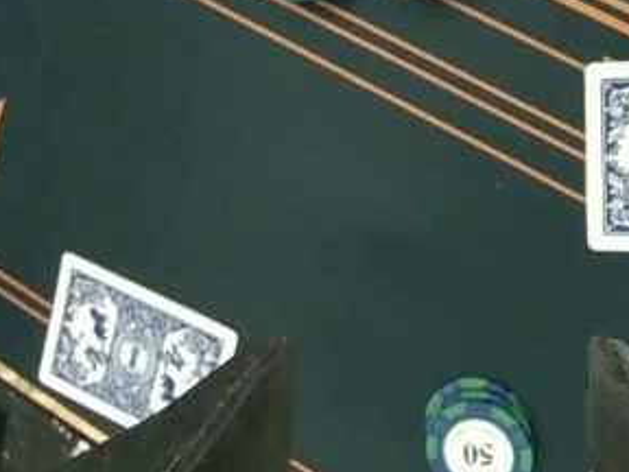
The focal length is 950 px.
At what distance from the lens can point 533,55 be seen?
1.035 feet

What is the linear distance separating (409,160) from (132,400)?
6.51 inches

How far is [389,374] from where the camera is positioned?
0.360m

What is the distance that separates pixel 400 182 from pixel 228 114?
75mm

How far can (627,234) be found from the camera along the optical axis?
31.1cm

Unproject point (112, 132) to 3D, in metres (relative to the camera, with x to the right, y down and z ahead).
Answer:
(-0.080, -0.042, 0.398)

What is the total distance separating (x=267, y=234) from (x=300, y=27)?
80mm

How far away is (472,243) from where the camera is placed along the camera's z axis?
33.6cm

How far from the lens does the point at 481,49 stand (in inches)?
12.72

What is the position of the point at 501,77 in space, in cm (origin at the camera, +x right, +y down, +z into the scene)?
(6.5, -5.5, 32.2)

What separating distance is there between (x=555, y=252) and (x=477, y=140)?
48mm

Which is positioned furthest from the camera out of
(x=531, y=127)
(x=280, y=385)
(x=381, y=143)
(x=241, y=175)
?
(x=241, y=175)

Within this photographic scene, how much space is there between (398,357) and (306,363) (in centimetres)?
3.9

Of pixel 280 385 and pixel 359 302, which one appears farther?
pixel 359 302

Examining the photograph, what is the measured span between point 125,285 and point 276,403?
0.924ft

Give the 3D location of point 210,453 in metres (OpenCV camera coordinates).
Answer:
(-0.010, 0.022, 0.099)

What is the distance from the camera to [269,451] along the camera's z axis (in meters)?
0.131

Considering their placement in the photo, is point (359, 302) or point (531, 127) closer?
point (531, 127)

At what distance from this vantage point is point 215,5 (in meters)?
0.367

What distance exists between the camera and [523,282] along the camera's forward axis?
33.0 cm

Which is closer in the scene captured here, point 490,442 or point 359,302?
point 490,442

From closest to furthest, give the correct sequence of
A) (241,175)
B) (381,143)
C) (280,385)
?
(280,385)
(381,143)
(241,175)

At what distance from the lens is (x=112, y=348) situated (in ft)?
1.366
